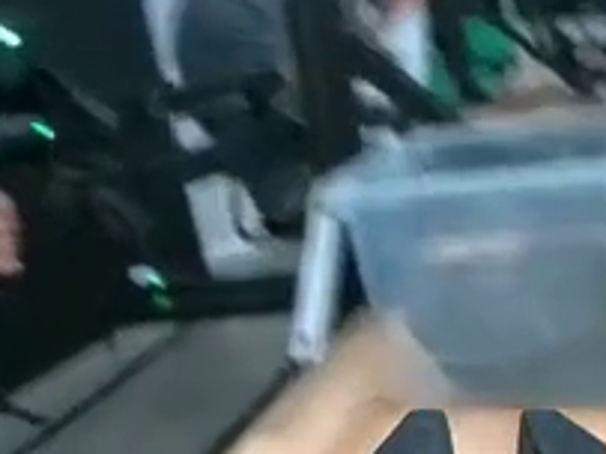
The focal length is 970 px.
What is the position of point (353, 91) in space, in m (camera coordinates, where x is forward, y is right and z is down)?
(0.788, 0.044, -0.108)

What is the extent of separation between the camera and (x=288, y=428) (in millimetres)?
623

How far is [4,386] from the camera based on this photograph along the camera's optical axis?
9.859ft

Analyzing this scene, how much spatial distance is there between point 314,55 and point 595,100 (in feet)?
0.818

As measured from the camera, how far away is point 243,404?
2.231 feet

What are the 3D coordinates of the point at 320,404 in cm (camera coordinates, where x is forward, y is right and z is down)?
(65.1, 1.4, 12.0)

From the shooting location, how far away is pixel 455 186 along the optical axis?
1.772ft

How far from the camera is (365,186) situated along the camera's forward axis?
2.032 feet

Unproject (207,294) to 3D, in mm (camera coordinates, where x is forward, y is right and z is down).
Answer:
(928, -87, 65)

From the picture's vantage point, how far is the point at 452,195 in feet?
1.777

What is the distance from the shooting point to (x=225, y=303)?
90.2 centimetres

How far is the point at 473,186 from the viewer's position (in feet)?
1.754

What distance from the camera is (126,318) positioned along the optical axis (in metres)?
0.929
